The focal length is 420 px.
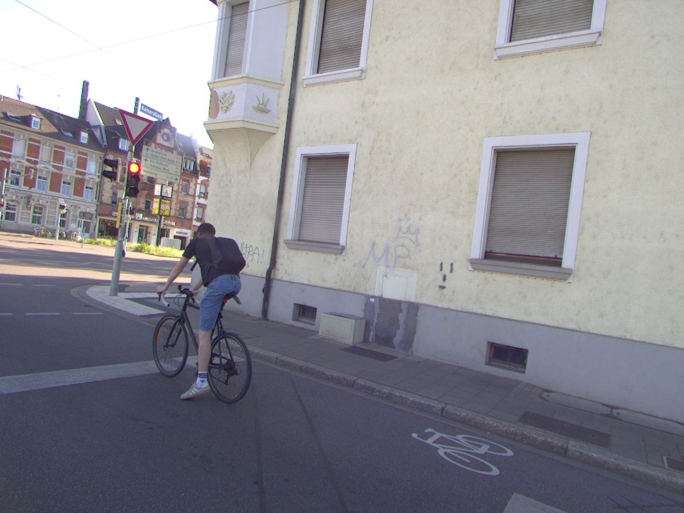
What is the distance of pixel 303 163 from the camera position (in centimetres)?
897

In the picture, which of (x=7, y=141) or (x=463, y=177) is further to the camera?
(x=7, y=141)

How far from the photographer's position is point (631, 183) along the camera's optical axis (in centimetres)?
554

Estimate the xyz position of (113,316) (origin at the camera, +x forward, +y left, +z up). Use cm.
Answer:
(827, 432, -111)

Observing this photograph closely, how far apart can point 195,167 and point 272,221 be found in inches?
2526

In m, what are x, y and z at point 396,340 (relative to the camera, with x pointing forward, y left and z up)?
(7.28, -0.95, -1.40)

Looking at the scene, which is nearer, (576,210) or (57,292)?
(576,210)

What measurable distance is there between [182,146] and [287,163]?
66.2m

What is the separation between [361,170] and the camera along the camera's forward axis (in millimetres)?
8050

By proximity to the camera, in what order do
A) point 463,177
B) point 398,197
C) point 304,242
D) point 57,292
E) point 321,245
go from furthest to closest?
1. point 57,292
2. point 304,242
3. point 321,245
4. point 398,197
5. point 463,177

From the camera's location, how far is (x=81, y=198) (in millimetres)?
55230

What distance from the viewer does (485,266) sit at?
6.47 meters

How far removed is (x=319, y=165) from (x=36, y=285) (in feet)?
25.3

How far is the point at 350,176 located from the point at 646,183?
4.80 m

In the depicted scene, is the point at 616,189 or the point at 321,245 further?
the point at 321,245

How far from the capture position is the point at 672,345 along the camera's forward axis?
16.9 ft

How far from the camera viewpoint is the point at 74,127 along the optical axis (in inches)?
2242

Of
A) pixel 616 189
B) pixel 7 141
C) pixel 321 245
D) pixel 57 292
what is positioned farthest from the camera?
pixel 7 141

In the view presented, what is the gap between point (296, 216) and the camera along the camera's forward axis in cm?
898

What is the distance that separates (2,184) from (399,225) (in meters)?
51.4

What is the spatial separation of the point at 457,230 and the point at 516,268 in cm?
116

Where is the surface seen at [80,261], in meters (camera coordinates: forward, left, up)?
(19.59, 11.59, -0.23)

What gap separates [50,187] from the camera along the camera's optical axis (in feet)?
172
